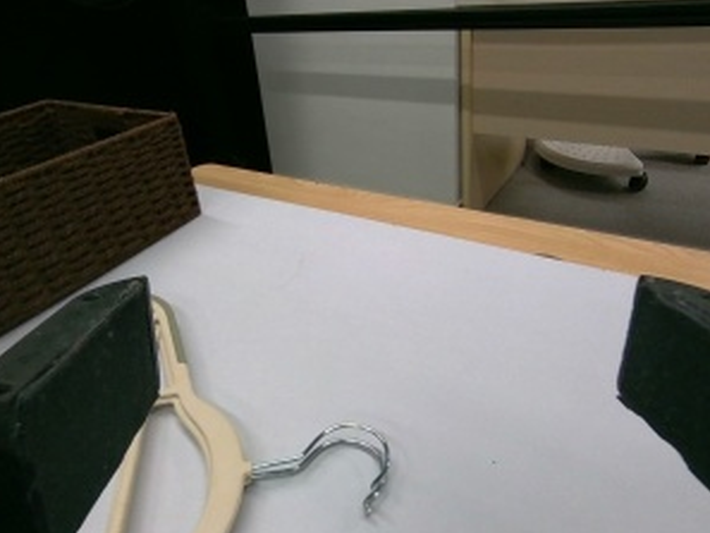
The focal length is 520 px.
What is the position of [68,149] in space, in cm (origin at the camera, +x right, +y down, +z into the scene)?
(-38.6, -15.8, 68.5)

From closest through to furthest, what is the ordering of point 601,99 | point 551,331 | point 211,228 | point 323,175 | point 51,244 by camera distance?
point 551,331 < point 51,244 < point 211,228 < point 601,99 < point 323,175

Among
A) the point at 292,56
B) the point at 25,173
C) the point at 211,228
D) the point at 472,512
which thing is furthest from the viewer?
the point at 292,56

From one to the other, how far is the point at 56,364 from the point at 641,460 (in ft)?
1.01

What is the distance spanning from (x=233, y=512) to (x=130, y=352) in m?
0.23

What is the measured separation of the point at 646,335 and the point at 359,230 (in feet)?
1.48

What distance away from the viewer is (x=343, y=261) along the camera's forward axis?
488mm

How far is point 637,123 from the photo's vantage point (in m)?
1.32

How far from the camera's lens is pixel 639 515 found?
0.26 m

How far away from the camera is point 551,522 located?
10.32 inches

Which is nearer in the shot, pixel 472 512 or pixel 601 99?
pixel 472 512

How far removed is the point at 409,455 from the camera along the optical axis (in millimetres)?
303

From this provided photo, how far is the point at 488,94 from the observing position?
149.1 cm

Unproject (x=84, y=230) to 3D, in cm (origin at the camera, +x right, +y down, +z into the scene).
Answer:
(-25.6, -3.4, 48.4)

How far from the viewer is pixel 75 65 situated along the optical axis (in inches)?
42.05

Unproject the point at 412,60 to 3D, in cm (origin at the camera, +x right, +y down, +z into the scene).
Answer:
(16.6, -59.8, 151.1)

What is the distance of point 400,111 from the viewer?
1.62 m

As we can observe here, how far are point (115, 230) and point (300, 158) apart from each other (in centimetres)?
149.2

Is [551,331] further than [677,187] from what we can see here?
No

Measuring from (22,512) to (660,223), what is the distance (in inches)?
72.06

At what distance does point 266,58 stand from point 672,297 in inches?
74.82

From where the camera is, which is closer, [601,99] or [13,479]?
[13,479]

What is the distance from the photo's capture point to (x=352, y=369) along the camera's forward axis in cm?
36.8
